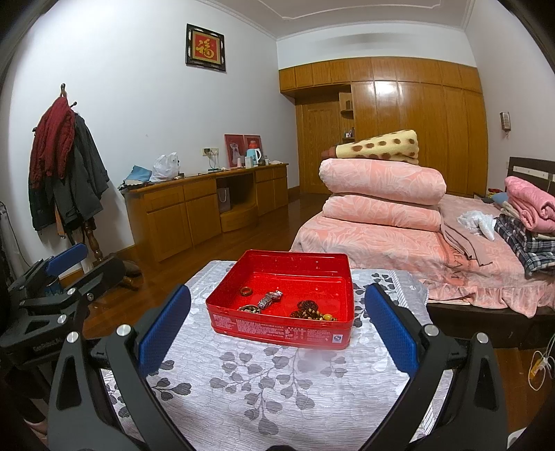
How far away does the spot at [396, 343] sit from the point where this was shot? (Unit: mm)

About 72 millimetres.

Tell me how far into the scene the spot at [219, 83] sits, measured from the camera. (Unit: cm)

About 224.1 centimetres.

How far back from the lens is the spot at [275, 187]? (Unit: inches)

About 111.4 inches.

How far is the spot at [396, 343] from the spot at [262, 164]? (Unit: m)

About 2.713 metres.

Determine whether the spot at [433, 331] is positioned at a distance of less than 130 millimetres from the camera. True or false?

True.

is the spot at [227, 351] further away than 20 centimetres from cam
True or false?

True.

